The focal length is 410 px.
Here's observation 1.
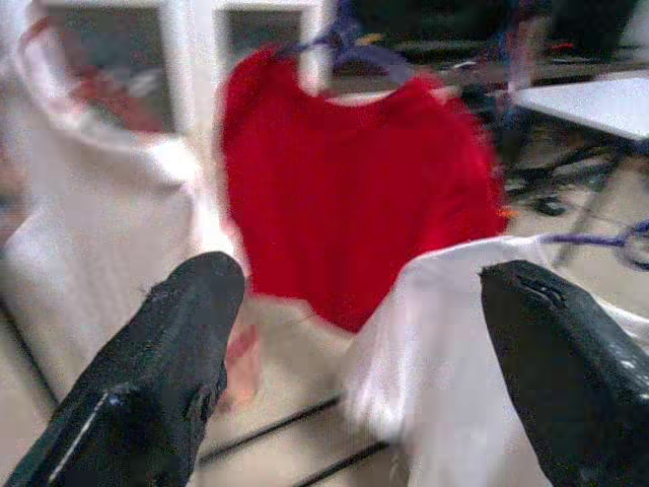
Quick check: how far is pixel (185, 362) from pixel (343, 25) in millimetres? 433 mm
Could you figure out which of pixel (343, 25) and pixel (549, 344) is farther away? pixel (343, 25)
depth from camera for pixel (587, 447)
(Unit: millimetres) 65 mm
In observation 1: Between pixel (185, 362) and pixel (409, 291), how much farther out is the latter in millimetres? 338 mm
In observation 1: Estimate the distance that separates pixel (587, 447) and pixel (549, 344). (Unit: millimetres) 17 mm
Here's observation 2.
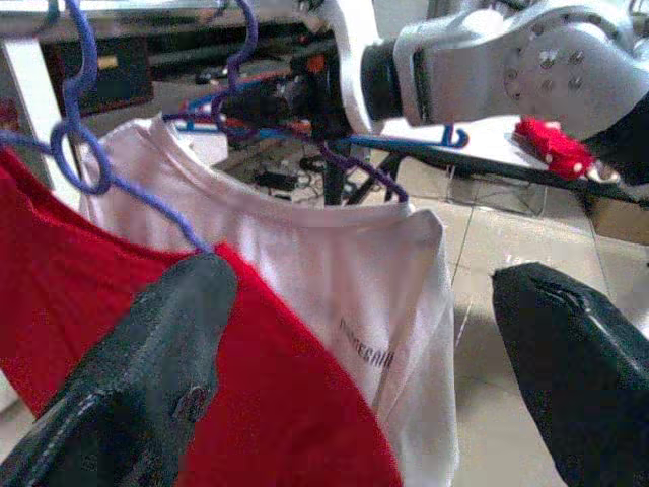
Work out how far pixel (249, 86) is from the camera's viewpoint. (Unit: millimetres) 271 mm
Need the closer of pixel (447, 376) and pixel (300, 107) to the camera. pixel (300, 107)
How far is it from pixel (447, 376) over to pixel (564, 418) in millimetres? 304 mm
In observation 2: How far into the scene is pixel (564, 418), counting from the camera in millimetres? 75 mm
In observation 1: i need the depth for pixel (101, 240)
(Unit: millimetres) 406 mm
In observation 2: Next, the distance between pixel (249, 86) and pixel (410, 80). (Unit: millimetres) 107 mm
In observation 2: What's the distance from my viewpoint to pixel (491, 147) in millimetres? 745 mm
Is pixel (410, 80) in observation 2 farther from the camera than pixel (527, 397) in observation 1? yes
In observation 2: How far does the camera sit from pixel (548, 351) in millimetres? 78 mm
